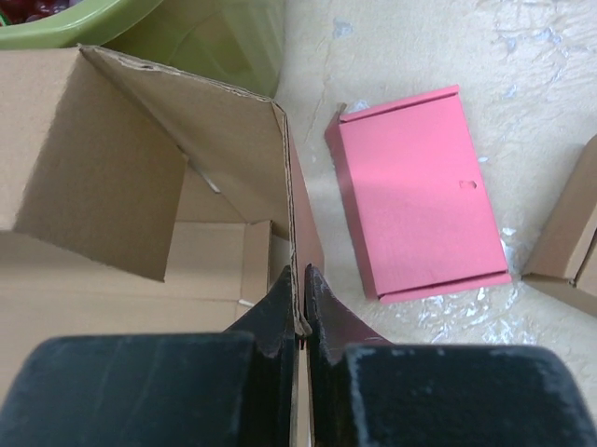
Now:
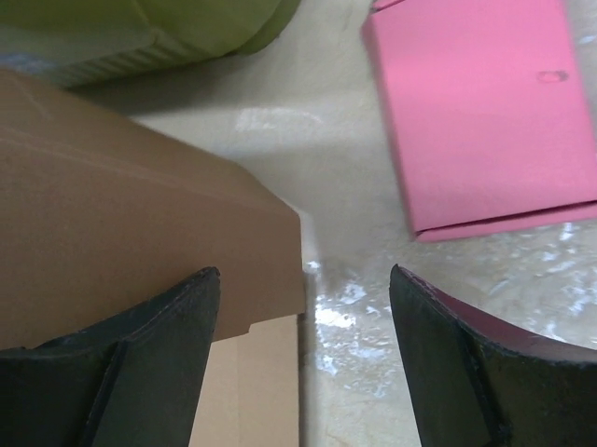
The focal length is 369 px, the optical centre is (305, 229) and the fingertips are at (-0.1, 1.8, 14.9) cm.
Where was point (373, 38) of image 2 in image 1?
[339, 142]
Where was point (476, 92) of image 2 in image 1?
[418, 191]
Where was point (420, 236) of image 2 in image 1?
[381, 298]
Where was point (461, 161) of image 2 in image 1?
[410, 241]
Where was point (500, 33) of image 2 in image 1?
[433, 151]
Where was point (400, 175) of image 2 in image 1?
[362, 250]
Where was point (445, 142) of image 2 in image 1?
[398, 226]
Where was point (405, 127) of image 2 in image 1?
[367, 213]
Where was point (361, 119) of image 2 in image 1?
[324, 202]
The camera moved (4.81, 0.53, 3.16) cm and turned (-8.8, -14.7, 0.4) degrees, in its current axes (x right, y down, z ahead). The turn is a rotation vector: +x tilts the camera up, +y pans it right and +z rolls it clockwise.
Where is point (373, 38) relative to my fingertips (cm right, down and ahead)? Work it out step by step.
Same point in image 1: (339, 142)
Lens distortion: small
Without the rotation = (339, 142) rotated by (8.8, 14.7, -0.4) degrees = (443, 71)
Disparity in x = 443 − 373 = 70 px
Pixels from centre = 443 − 305 = 138 px
Depth = (focal length × move right − pixels from centre × move ahead) ÷ disparity = (369 × 4.81 − 138 × 3.16) ÷ 70 = (1774.89 − 436.08) ÷ 70 = 1338.81 ÷ 70 = 19.1 cm
Right of the camera ≈ 3.5 cm
Down from the camera ≈ -10.1 cm
From the fingertips = (right, down, depth) − fingertips = (3.5, -10.1, 19.1) − (-0.1, 1.8, 14.9) = (3.6, -11.9, 4.2) cm
Would the fingertips close on that exact spot? no
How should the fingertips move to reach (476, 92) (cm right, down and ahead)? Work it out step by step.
Same point in image 1: (418, 191)
Lens distortion: small
Without the rotation = (418, 191) rotated by (8.8, 14.7, -0.4) degrees = (538, 122)
Disparity in x = 538 − 476 = 62 px
Pixels from centre = 538 − 305 = 233 px
Depth = (focal length × move right − pixels from centre × move ahead) ÷ disparity = (369 × 4.81 − 233 × 3.16) ÷ 62 = (1774.89 − 736.28) ÷ 62 = 1038.61 ÷ 62 = 16.8 cm
Right of the camera = (x − centre x) × depth ÷ focal length = (476 − 305) × 16.8 ÷ 369 = 7.8 cm
Down from the camera = (y − centre y) × depth ÷ focal length = (92 − 229) × 16.8 ÷ 369 = -6.2 cm
From the fingertips = (right, down, depth) − fingertips = (7.8, -6.2, 16.8) − (-0.1, 1.8, 14.9) = (7.9, -8.0, 1.9) cm
Would the fingertips close on that exact spot? no
